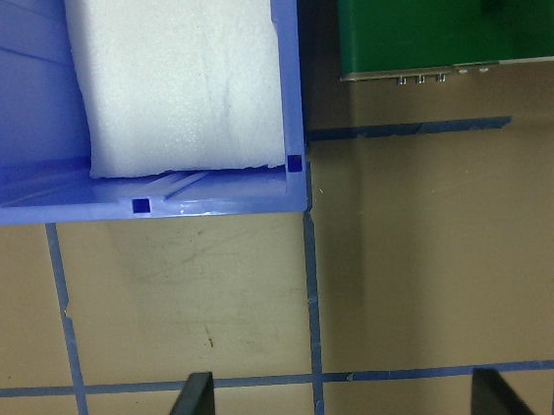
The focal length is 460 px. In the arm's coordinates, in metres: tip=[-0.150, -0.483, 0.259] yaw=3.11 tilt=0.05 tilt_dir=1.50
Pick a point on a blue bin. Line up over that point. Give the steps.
Blue bin: at (40, 182)
Where the gripper would land: (320, 236)
Gap right in the image ≈ -0.199 m
Gap up in the image ≈ 0.062 m
Image right, in the arm's axes = (cos(yaw), sin(yaw)) = (cos(3.11), sin(3.11)) = (-1.000, 0.032)
Image up, in the arm's axes = (-sin(yaw), cos(yaw)) = (-0.032, -1.000)
Move = gap right × image right + gap up × image up = -0.199 × (-1.000, 0.032) + 0.062 × (-0.032, -1.000) = (0.197, -0.068) m
Goal = tip + move = (-0.150, -0.483) + (0.197, -0.068) = (0.047, -0.551) m
Distance to move = √(0.197² + (-0.068)²) = 0.208 m
Lined up before the move (within 0.02 m)? 0.208 ≥ 0.02, so no
